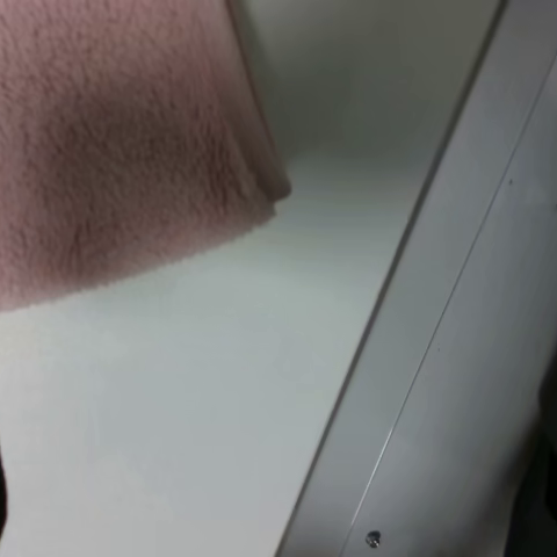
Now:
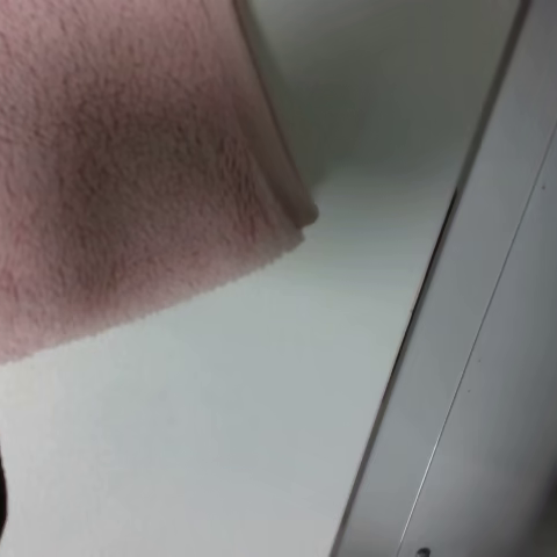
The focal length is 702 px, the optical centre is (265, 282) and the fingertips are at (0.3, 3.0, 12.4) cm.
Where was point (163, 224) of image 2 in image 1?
[132, 189]
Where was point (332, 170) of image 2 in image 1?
[306, 150]
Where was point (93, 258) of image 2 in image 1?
[57, 220]
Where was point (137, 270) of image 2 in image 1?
[103, 236]
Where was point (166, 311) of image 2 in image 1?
[131, 280]
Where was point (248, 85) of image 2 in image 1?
[227, 50]
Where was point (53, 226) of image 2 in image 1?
[16, 185]
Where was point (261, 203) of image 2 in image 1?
[234, 174]
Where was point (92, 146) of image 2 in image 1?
[60, 103]
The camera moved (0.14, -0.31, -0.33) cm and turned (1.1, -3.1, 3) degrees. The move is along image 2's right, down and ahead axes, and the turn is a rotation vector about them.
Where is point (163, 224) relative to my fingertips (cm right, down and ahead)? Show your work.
In image 1: (132, 189)
Lens distortion: small, but the parallax is too slight for a reliable depth
Estimated depth ≈ 17.7 cm
Right of the camera = (x − centre x) × depth / focal length = (163 − 265) × 17.7 / 702 = -2.6 cm
Down from the camera = (y − centre y) × depth / focal length = (224 − 282) × 17.7 / 702 = -1.5 cm
From the fingertips = (right, down, depth) − fingertips = (-2.6, -1.5, 17.7) − (0.3, 3.0, 12.4) = (-2.9, -4.5, 5.3) cm
Would the fingertips close on that exact spot? no
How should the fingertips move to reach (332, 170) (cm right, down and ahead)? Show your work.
In image 1: (306, 150)
Lens distortion: small, but the parallax is too slight for a reliable depth
Estimated depth ≈ 18.7 cm
Right of the camera = (x − centre x) × depth / focal length = (332 − 265) × 18.7 / 702 = 1.8 cm
Down from the camera = (y − centre y) × depth / focal length = (170 − 282) × 18.7 / 702 = -3.0 cm
From the fingertips = (right, down, depth) − fingertips = (1.8, -3.0, 18.7) − (0.3, 3.0, 12.4) = (1.5, -6.0, 6.3) cm
Would the fingertips close on that exact spot? no
